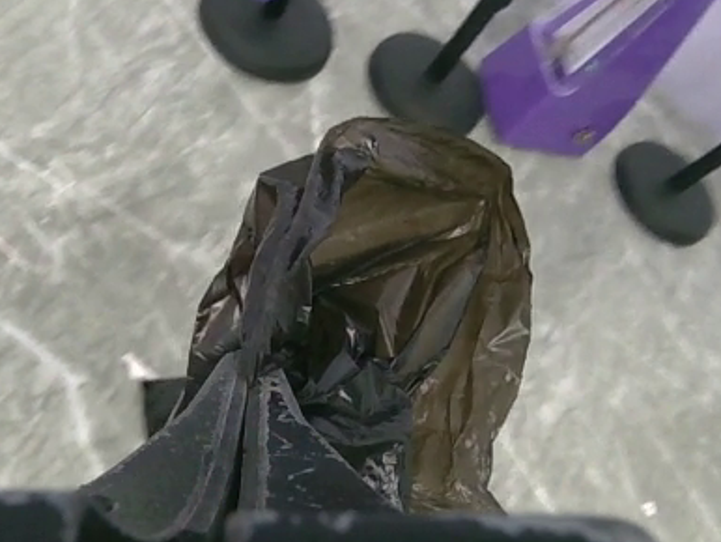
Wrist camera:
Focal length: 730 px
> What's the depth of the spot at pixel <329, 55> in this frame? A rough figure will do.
Approximately 24 in
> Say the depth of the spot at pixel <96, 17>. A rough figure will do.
Approximately 21 in
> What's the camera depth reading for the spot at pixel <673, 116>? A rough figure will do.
Approximately 31 in
